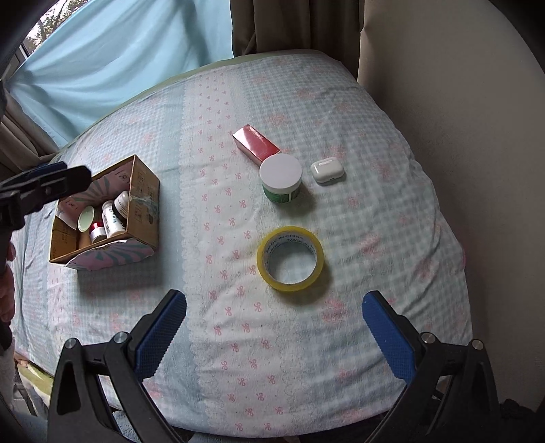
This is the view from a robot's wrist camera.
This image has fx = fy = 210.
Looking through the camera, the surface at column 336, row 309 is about 0.29 metres away.
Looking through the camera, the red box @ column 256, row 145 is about 0.36 metres away.
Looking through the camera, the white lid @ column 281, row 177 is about 0.32 metres away.
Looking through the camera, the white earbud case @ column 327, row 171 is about 0.35 metres away.
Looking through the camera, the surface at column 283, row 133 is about 0.41 metres away.
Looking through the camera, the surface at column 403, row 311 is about 0.27 metres away.
